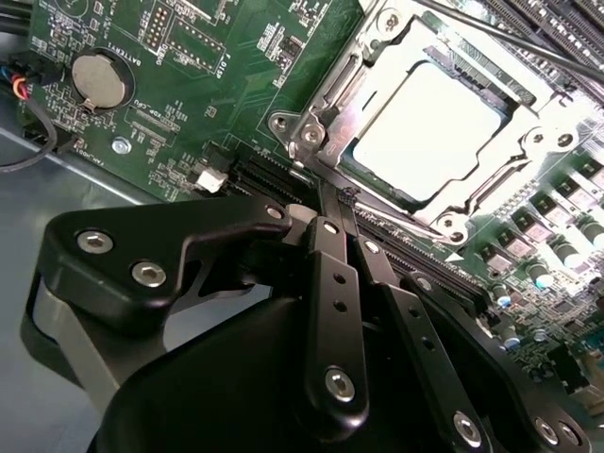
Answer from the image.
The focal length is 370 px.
How far does pixel 595,168 lie from the point of view of this shot (meters)? Round it.
around 0.14 m

Which of these is closer to the viewer: pixel 591,98 or pixel 97,126?
pixel 591,98

What's the range from the camera to pixel 504,25 (meters)? Round it.
around 0.12 m

Report the point-to-point distance between pixel 504,25 and pixel 595,168. I need it in meters. Round it.
around 0.07 m

Say whether pixel 447,164 sits closer to the lens than pixel 490,363 does.
no

